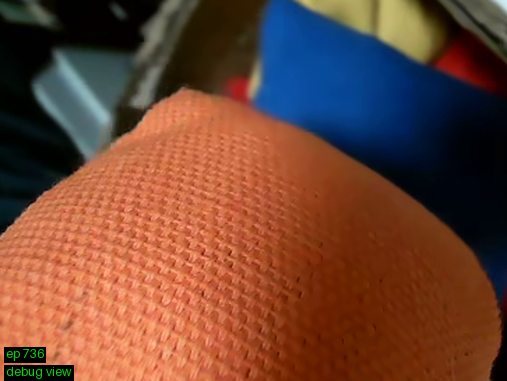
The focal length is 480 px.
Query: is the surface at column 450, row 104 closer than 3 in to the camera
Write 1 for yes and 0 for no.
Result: 0
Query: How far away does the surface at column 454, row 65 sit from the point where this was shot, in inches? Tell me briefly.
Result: About 6.0 in.
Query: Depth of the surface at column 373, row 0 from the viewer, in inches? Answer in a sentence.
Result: I'd estimate 6.1 in.
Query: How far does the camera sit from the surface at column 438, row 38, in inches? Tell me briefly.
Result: About 6.0 in from the camera.
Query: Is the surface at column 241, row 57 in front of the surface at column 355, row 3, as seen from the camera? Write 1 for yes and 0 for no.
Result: 0
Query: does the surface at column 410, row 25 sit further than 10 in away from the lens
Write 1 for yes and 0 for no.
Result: 0
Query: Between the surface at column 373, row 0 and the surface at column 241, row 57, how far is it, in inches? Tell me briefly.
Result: Around 2.5 in.
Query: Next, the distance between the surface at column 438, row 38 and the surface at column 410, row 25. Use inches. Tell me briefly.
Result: approx 0.4 in
